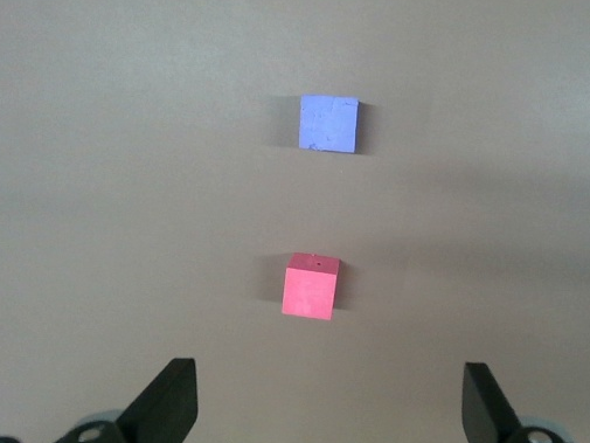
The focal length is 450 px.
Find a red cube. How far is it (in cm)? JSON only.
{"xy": [310, 288], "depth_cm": 54.0}
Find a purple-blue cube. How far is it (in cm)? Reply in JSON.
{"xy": [330, 124], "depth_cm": 49.7}
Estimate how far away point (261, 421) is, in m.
0.65
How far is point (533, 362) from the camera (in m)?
0.62
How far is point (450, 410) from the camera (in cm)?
64.1
